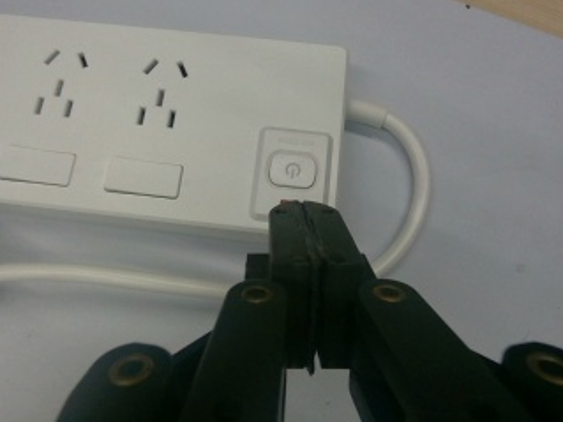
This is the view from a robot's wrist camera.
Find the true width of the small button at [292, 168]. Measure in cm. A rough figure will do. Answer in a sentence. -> To fit around the small button at [292, 168], the fingers should spread 2 centimetres.
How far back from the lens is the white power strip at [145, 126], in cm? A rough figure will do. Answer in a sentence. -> Relative to the camera, the white power strip at [145, 126] sits at a depth of 16 centimetres.
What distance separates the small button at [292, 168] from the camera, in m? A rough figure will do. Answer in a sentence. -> Seen from the camera, the small button at [292, 168] lies at a depth of 0.15 metres.
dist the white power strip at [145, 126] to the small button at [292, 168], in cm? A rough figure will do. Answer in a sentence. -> The 3D distance between the white power strip at [145, 126] and the small button at [292, 168] comes to 6 centimetres.
